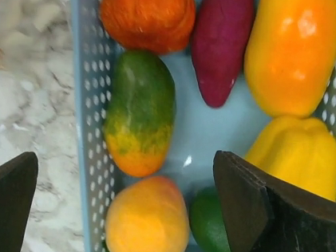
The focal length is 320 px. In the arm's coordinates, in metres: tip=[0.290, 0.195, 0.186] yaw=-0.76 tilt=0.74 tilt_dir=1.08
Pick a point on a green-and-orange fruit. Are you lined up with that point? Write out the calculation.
Green-and-orange fruit: at (138, 109)
Where the gripper would land, going straight down: (163, 116)
Gap right in the picture ~ -0.020 m
Gap up in the picture ~ 0.006 m
Picture right, in the arm's axes = (cos(yaw), sin(yaw)) = (cos(-0.76), sin(-0.76)) = (0.725, -0.689)
Picture up, in the arm's axes = (-sin(yaw), cos(yaw)) = (0.689, 0.725)
Move = gap right * picture right + gap up * picture up = -0.020 * (0.725, -0.689) + 0.006 * (0.689, 0.725) = (-0.010, 0.018) m
Target = tip + move = (0.290, 0.195) + (-0.010, 0.018) = (0.280, 0.213) m
Length of the move = sqrt((-0.010)**2 + 0.018**2) = 0.021 m
Lined up (within 0.02 m)? 0.021 >= 0.02, so no
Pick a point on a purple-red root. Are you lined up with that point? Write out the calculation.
Purple-red root: at (222, 37)
Where the gripper would land, going straight down: (163, 116)
Gap right in the picture ~ 0.046 m
Gap up in the picture ~ 0.065 m
Picture right, in the arm's axes = (cos(yaw), sin(yaw)) = (cos(-0.76), sin(-0.76)) = (0.725, -0.689)
Picture up, in the arm's axes = (-sin(yaw), cos(yaw)) = (0.689, 0.725)
Move = gap right * picture right + gap up * picture up = 0.046 * (0.725, -0.689) + 0.065 * (0.689, 0.725) = (0.078, 0.015) m
Target = tip + move = (0.290, 0.195) + (0.078, 0.015) = (0.368, 0.210) m
Length of the move = sqrt(0.078**2 + 0.015**2) = 0.079 m
Lined up (within 0.02 m)? 0.079 >= 0.02, so no
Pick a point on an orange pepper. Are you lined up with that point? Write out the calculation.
Orange pepper: at (294, 37)
Where the gripper would land, going straight down: (163, 116)
Gap right in the picture ~ 0.097 m
Gap up in the picture ~ 0.063 m
Picture right, in the arm's axes = (cos(yaw), sin(yaw)) = (cos(-0.76), sin(-0.76)) = (0.725, -0.689)
Picture up, in the arm's axes = (-sin(yaw), cos(yaw)) = (0.689, 0.725)
Move = gap right * picture right + gap up * picture up = 0.097 * (0.725, -0.689) + 0.063 * (0.689, 0.725) = (0.114, -0.021) m
Target = tip + move = (0.290, 0.195) + (0.114, -0.021) = (0.404, 0.174) m
Length of the move = sqrt(0.114**2 + (-0.021)**2) = 0.116 m
Lined up (within 0.02 m)? 0.116 >= 0.02, so no
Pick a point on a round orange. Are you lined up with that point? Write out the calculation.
Round orange: at (146, 223)
Where the gripper would land, going straight down: (163, 116)
Gap right in the picture ~ -0.010 m
Gap up in the picture ~ -0.091 m
Picture right, in the arm's axes = (cos(yaw), sin(yaw)) = (cos(-0.76), sin(-0.76)) = (0.725, -0.689)
Picture up, in the arm's axes = (-sin(yaw), cos(yaw)) = (0.689, 0.725)
Move = gap right * picture right + gap up * picture up = -0.010 * (0.725, -0.689) + (-0.091) * (0.689, 0.725) = (-0.070, -0.059) m
Target = tip + move = (0.290, 0.195) + (-0.070, -0.059) = (0.220, 0.136) m
Length of the move = sqrt((-0.070)**2 + (-0.059)**2) = 0.092 m
Lined up (within 0.02 m)? 0.092 >= 0.02, so no
